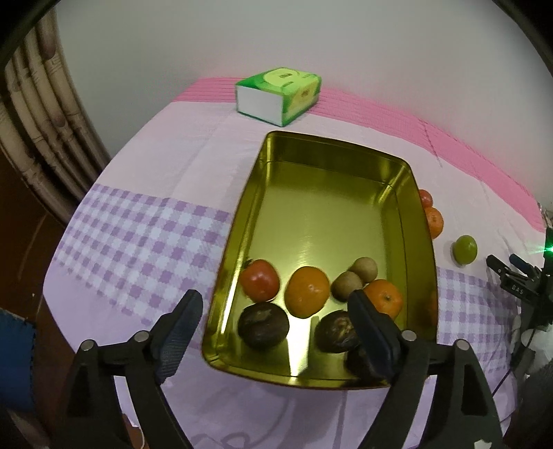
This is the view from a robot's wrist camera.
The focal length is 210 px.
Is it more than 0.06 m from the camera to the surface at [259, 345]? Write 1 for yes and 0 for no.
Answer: 1
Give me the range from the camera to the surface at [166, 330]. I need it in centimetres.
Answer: approximately 7.2 cm
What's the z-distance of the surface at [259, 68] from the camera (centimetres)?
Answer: approximately 39.1 cm
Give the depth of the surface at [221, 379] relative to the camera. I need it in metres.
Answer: approximately 0.143 m
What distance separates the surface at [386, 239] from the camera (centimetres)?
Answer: approximately 21.0 cm
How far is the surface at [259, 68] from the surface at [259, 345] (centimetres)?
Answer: approximately 54.0 cm
